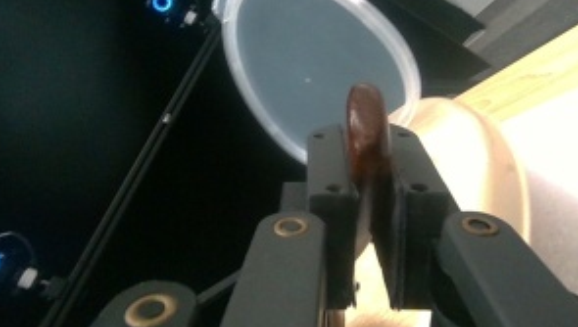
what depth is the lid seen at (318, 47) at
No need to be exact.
24 cm
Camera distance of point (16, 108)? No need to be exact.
117 cm
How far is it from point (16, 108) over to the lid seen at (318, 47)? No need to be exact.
118 cm
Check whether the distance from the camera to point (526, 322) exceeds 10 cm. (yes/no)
no
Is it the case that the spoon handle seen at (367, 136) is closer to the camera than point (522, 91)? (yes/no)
yes
